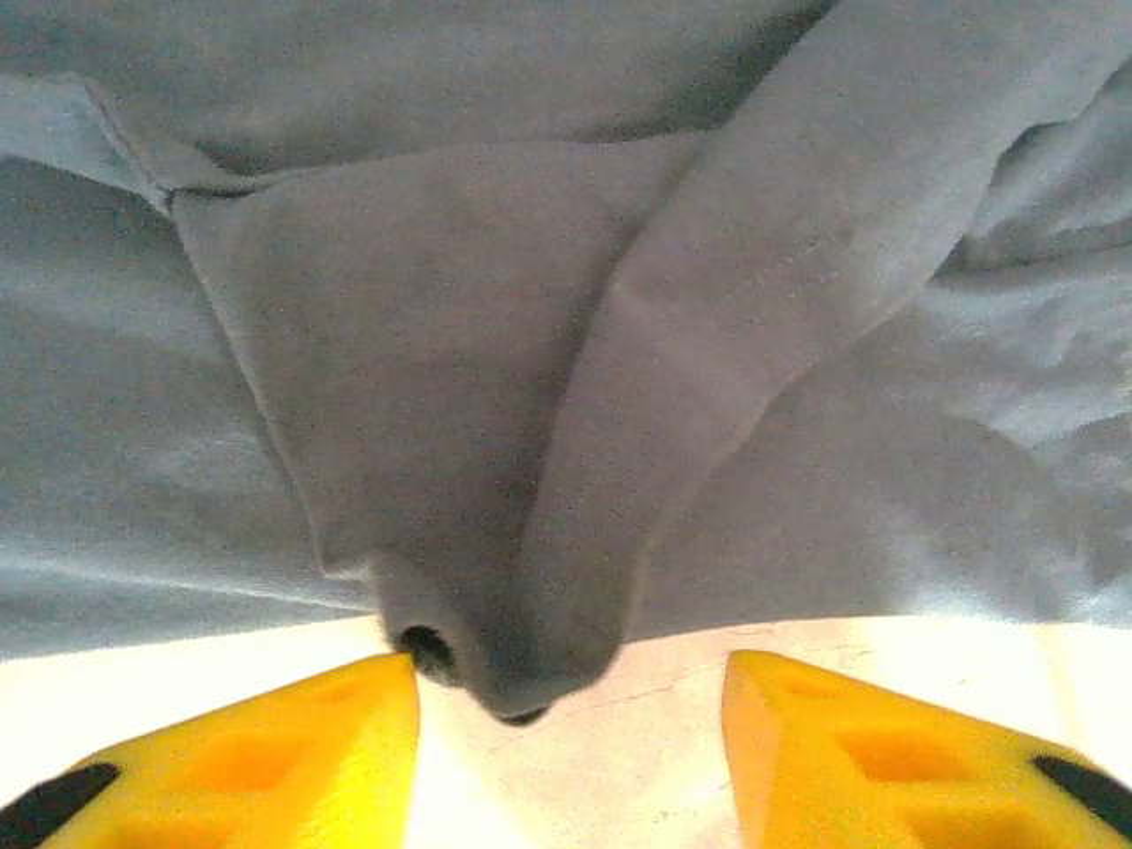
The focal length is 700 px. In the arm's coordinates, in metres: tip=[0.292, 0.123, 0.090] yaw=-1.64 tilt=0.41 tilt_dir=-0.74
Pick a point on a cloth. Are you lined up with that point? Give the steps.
Cloth: pixel (556, 331)
Spot straight below the gripper: (501, 562)
Error right in the image ≈ 0.013 m
Error up in the image ≈ 0.047 m
Image right, in the arm's axes = (cos(yaw), sin(yaw)) = (cos(-1.64), sin(-1.64)) = (-0.069, -0.998)
Image up, in the arm's axes = (-sin(yaw), cos(yaw)) = (0.998, -0.069)
Move = error right × image right + error up × image up = 0.013 × (-0.069, -0.998) + 0.047 × (0.998, -0.069) = (0.046, -0.016) m
New position = tip + move = (0.292, 0.123) + (0.046, -0.016) = (0.338, 0.107) m
Distance to move = √(0.046² + (-0.016)²) = 0.049 m
Lined up (within 0.02 m)? 0.049 ≥ 0.02, so no
